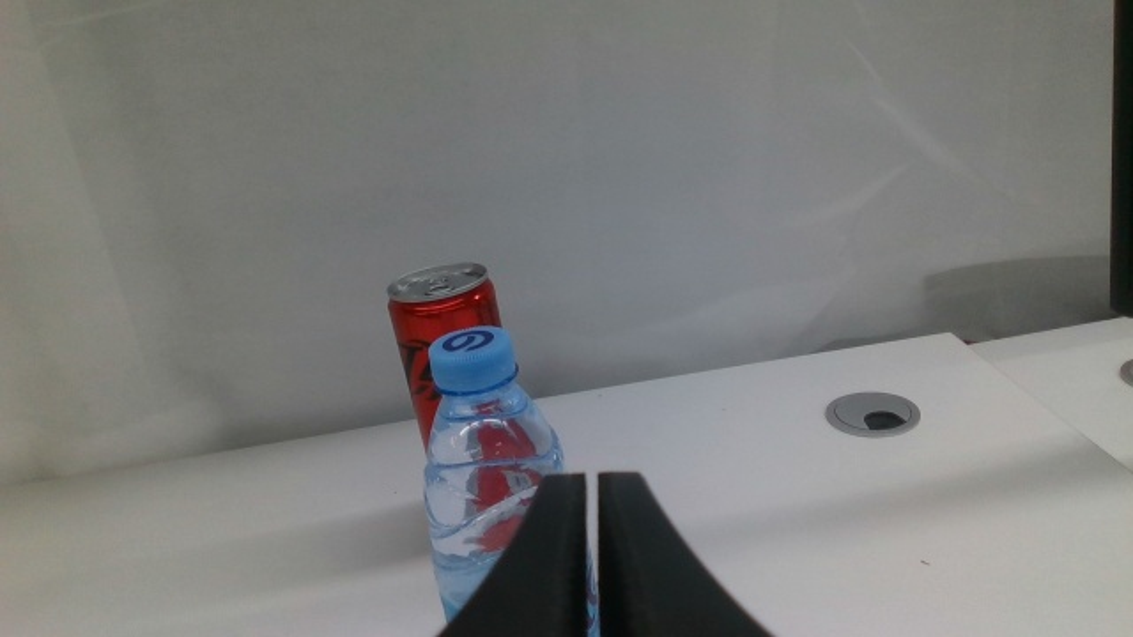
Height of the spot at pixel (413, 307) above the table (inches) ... 5.8
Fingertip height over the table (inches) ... 8.0
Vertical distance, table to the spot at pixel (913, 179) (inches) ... 4.4
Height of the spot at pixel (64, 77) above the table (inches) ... 11.2
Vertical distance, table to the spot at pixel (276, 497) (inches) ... 0.0
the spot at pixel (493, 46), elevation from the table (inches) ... 10.2
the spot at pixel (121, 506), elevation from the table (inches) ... 0.0
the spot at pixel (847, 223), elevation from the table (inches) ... 3.4
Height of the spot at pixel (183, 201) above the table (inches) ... 7.6
